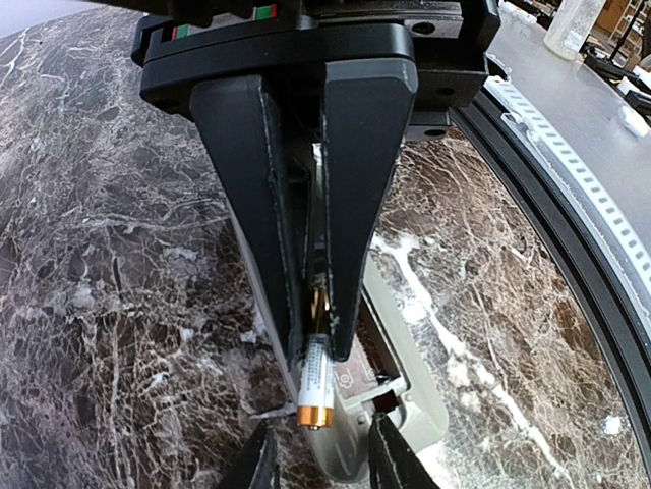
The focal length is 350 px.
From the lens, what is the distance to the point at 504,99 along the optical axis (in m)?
0.272

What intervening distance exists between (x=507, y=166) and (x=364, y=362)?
0.185m

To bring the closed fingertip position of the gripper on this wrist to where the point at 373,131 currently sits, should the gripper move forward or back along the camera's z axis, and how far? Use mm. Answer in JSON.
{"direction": "back", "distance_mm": 21}

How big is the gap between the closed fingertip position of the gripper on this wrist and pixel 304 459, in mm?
27

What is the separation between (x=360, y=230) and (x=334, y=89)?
32 millimetres

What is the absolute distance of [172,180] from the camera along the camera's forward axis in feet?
0.554

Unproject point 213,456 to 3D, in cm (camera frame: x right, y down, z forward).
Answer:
(-3.6, 7.4, 10.3)

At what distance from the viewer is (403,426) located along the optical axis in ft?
0.324

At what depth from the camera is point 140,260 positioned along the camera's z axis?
0.141 m

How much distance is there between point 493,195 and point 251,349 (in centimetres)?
16.8

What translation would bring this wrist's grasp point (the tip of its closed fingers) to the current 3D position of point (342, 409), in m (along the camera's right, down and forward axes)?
(0.005, -0.004, 0.008)

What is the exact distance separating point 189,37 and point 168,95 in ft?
0.054

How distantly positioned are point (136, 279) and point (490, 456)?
0.167m

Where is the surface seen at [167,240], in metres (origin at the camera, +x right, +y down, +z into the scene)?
(-0.068, -0.002, 0.149)

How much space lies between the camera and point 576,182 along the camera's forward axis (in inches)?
8.74

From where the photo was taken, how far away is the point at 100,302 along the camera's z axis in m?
0.128

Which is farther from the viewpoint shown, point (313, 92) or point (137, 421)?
point (137, 421)

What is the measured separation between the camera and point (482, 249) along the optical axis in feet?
0.563

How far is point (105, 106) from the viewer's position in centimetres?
19.9

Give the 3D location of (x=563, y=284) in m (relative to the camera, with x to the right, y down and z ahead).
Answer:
(0.143, 0.022, 0.167)

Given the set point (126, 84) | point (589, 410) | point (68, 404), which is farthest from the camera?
point (126, 84)

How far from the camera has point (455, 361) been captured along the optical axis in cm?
13.6

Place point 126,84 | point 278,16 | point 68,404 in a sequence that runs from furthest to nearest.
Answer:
point 126,84 > point 68,404 > point 278,16

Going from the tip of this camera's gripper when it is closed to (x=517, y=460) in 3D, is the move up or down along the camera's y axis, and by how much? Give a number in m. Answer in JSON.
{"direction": "down", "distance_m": 0.037}

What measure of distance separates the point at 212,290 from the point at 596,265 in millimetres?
233

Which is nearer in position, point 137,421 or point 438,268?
point 137,421
